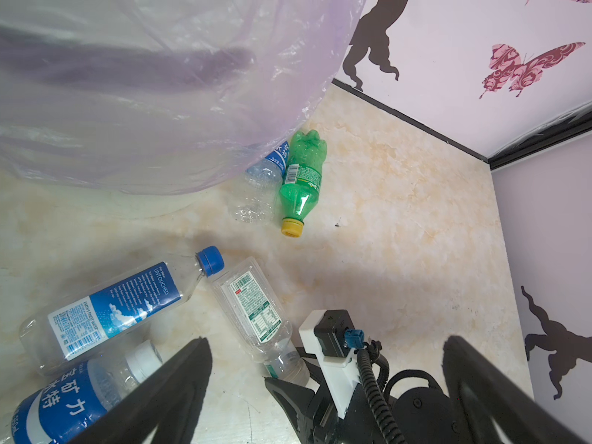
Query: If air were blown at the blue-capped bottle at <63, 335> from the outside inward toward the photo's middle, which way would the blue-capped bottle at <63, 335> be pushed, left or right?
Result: Right.
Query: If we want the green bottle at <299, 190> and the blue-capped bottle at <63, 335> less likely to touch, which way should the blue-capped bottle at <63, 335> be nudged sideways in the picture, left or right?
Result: Left.
